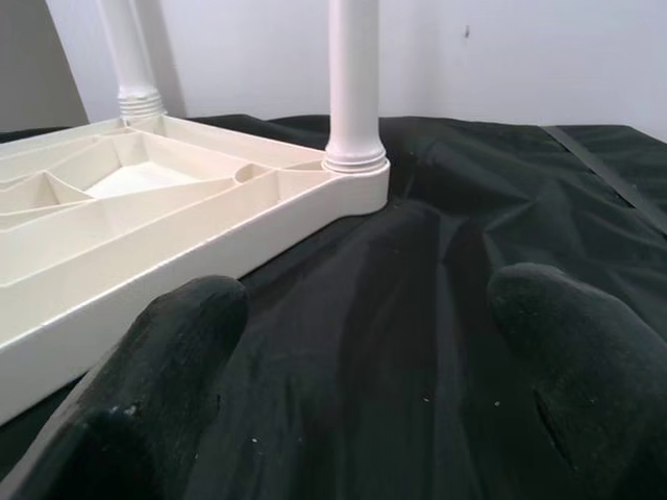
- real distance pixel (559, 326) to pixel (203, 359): 6.4 cm
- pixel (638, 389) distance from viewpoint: 6.1 cm
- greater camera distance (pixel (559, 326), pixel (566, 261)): pixel (566, 261)
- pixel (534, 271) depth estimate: 9.1 cm
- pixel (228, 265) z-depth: 22.5 cm
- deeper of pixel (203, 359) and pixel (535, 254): pixel (535, 254)
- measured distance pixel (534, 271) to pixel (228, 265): 16.7 cm
